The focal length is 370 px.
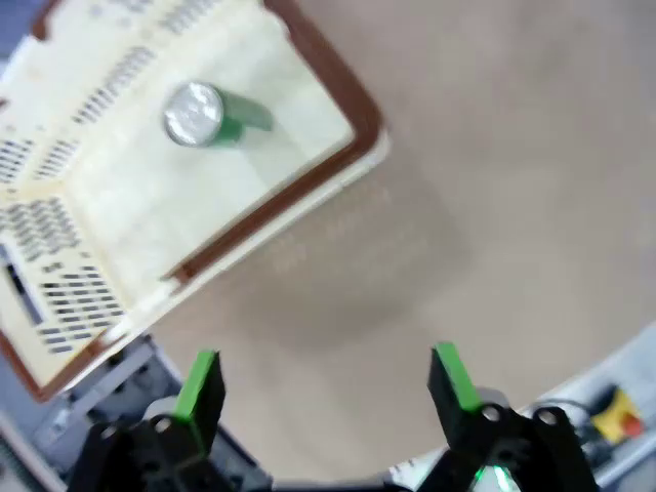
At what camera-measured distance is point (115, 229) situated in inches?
16.91

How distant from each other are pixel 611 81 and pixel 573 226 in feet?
0.590

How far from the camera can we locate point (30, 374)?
0.257m

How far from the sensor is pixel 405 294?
39.3 centimetres

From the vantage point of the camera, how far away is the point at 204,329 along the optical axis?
0.442m

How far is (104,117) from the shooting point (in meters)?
0.380

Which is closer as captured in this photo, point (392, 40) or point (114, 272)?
point (392, 40)

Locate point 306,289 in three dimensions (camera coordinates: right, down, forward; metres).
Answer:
(-0.021, 0.041, 0.409)

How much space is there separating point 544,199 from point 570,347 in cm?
18.8

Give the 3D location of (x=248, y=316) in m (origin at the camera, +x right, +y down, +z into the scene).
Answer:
(-0.091, 0.075, 0.428)

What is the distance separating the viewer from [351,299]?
0.404 m

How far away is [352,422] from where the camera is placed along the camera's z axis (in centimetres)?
44.3

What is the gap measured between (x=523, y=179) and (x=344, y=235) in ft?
0.654

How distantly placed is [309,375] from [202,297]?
16.0 cm

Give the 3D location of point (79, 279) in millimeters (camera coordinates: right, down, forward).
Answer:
(-304, 33, 387)

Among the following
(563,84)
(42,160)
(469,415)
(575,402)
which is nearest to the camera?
(469,415)

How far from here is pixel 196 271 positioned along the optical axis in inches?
7.83

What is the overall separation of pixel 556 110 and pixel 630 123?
10.9 centimetres

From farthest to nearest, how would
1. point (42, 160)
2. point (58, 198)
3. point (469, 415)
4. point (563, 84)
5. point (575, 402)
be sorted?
point (575, 402)
point (58, 198)
point (42, 160)
point (563, 84)
point (469, 415)

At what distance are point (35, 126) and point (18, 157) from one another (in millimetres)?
50

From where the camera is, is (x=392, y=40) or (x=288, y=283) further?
(x=288, y=283)

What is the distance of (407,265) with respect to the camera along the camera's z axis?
386 mm
